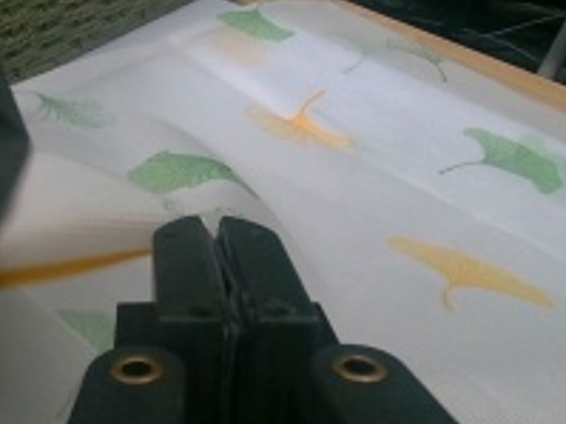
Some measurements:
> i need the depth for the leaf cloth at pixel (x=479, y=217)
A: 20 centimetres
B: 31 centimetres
B
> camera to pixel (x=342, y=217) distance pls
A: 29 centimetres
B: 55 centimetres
A
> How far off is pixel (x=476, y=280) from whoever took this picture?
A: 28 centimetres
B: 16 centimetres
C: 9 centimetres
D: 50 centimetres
A
